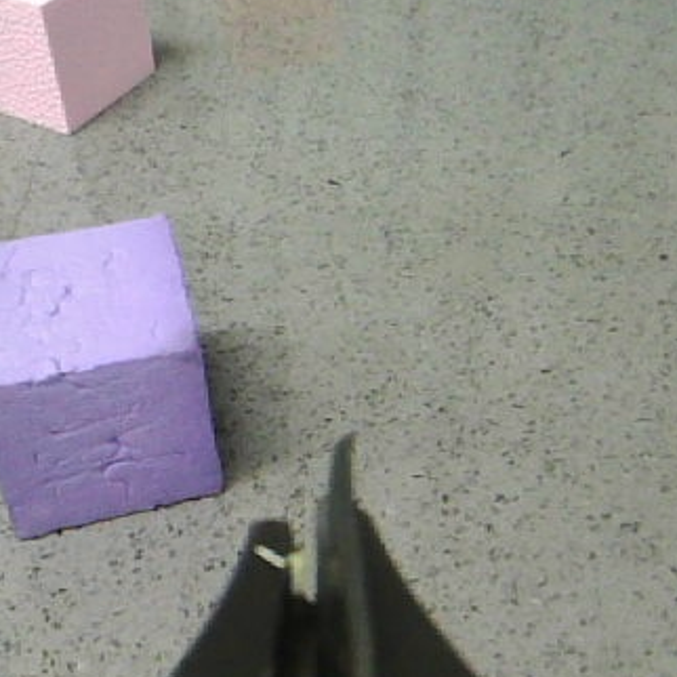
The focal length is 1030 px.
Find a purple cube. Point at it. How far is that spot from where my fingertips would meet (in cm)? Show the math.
Where the fingertips would meet: at (320, 596), depth ≈ 11.7 cm
Purple cube: at (83, 356), depth ≈ 25.9 cm
Ahead = object depth − fingertip depth = 25.9 − 11.7 = 14.2 cm
Right of the fingertips ≈ -5.6 cm
Down from the fingertips ≈ -2.1 cm
Distance = √(ahead² + right² + down²) = √(14.2² + (-5.6)² + (-2.1)²) = 15.4 cm
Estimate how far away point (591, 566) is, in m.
0.273
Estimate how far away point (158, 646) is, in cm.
26.3
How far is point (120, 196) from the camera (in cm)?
41.4
